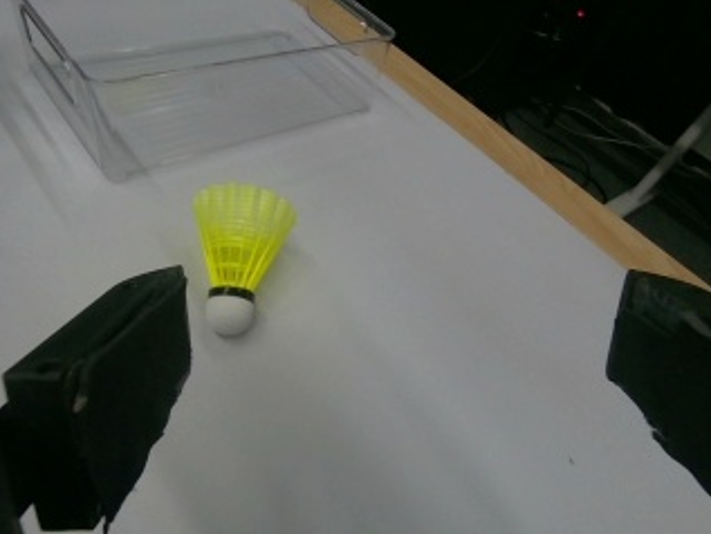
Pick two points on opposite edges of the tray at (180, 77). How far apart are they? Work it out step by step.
Actual span ≈ 26.8 cm
Edges: (43, 87), (371, 87)
Span in the image = 371 − 43 = 328 px
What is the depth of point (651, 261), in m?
0.453
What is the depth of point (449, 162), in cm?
44.9
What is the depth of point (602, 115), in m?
2.027
